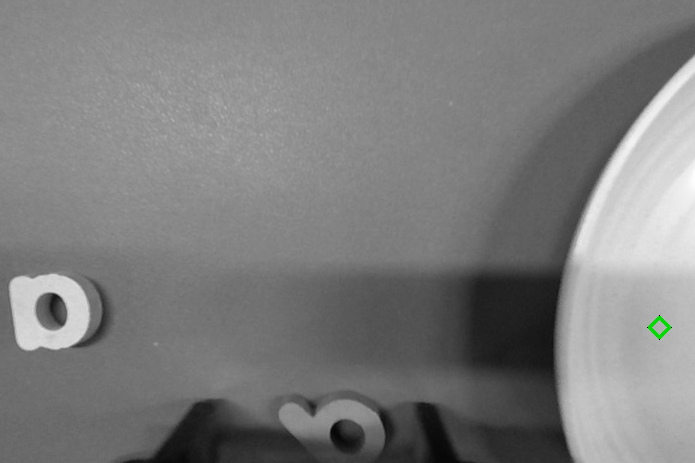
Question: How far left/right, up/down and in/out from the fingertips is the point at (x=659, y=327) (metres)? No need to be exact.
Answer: 0.11 meters right, 0.04 meters up and 0.02 meters back, relative to the hand.

